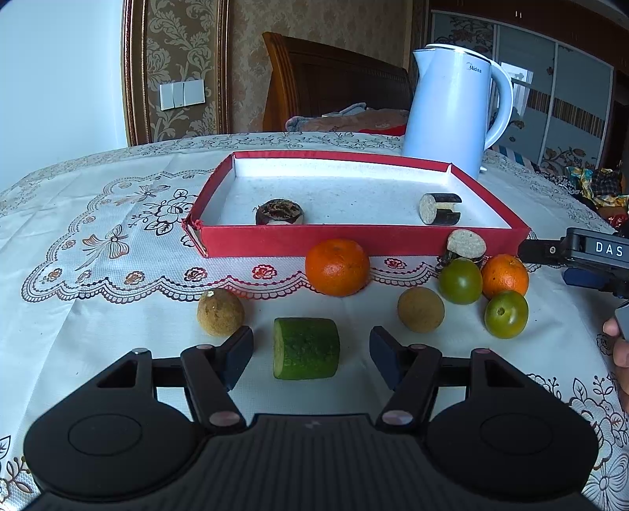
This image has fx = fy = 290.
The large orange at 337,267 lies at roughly 18.8 centimetres from the camera.
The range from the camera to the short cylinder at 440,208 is 26.9 centimetres.
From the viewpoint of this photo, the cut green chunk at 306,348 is 13.5 centimetres away.
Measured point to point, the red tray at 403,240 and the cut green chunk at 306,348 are 13.5 centimetres apart.
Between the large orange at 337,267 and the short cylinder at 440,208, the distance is 14.8 centimetres.
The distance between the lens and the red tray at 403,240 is 23.1 centimetres.
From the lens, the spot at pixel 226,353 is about 10.2 centimetres away.
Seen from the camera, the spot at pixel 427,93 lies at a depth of 39.7 centimetres.
